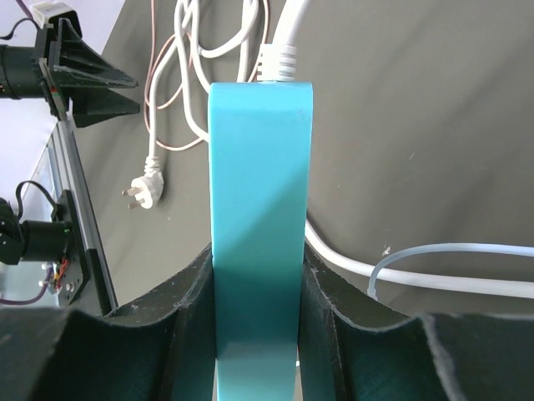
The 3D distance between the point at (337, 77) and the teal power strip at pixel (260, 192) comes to 171mm.
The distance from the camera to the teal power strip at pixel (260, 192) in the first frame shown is 100mm.
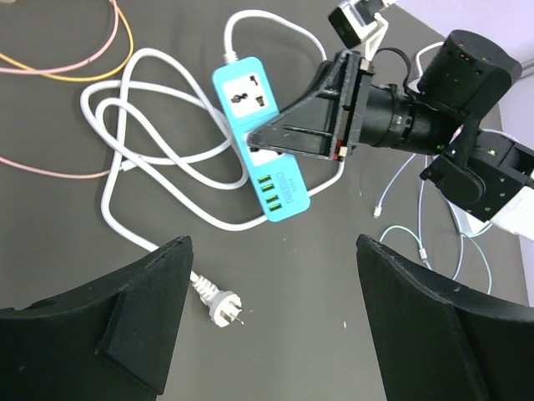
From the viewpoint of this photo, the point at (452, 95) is 287mm away.
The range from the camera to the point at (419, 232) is 543mm.
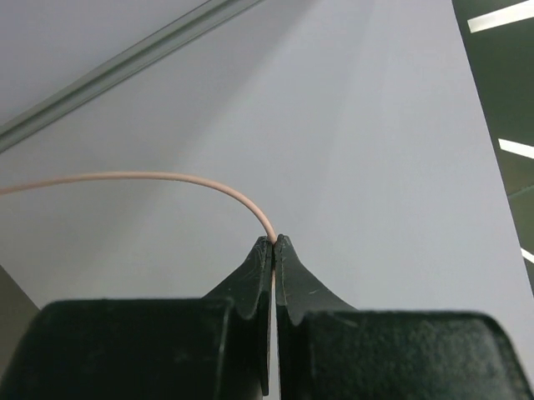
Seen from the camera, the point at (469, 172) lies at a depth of 558mm.
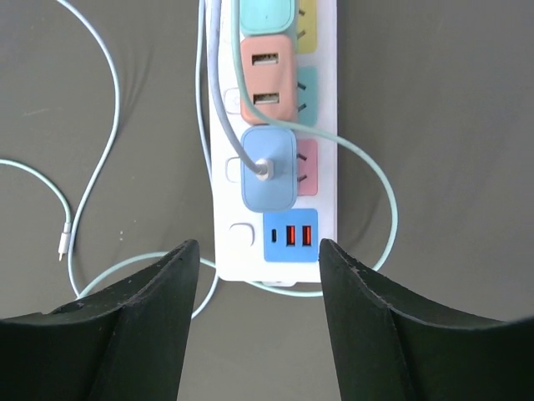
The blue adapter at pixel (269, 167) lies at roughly 154mm from the camera.
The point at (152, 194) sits 244mm from the camera.
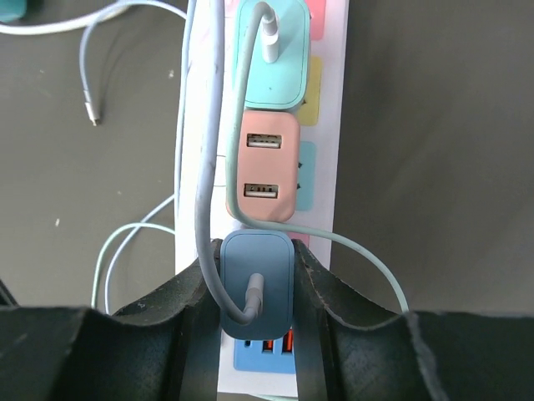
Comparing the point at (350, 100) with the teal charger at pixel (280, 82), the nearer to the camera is the teal charger at pixel (280, 82).
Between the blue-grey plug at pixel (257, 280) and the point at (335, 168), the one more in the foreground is the blue-grey plug at pixel (257, 280).
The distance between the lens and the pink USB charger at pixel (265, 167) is 118mm.
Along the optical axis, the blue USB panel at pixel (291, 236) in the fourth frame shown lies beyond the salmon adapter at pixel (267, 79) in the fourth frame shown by 50mm.
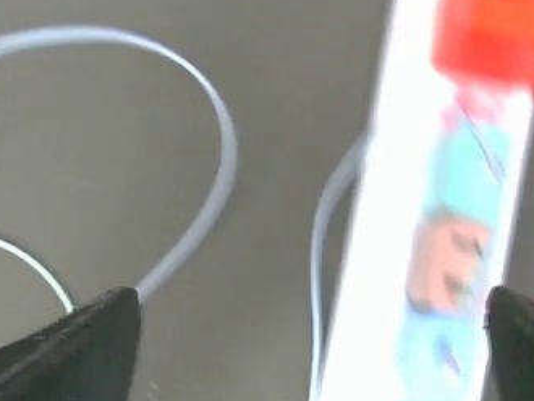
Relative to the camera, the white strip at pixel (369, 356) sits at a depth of 300mm.
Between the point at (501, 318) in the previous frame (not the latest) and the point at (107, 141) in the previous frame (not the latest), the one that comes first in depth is the point at (501, 318) in the previous frame (not the latest).
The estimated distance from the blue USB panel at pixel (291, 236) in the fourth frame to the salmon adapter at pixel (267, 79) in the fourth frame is 95mm.
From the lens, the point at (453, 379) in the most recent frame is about 298mm away.
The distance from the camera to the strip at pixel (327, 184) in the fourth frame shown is 197mm.
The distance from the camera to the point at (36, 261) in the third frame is 646mm.
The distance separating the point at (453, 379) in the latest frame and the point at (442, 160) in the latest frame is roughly 108mm.
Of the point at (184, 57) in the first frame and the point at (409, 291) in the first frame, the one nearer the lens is the point at (409, 291) in the first frame.
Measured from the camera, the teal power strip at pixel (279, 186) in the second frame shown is 329mm away.
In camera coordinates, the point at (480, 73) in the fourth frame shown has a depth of 206mm.
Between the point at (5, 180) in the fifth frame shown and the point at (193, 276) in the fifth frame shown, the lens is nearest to the point at (193, 276) in the fifth frame shown.
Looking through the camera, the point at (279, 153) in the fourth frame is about 157mm away.
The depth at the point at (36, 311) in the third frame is 666mm.
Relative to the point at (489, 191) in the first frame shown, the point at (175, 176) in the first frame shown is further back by 194mm.
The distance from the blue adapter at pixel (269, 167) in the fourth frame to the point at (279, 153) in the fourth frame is 9mm.
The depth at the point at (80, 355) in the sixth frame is 114mm.
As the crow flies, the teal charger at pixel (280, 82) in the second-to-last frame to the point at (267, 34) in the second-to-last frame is 17mm.
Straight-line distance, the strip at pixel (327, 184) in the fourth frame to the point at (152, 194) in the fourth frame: 131mm.
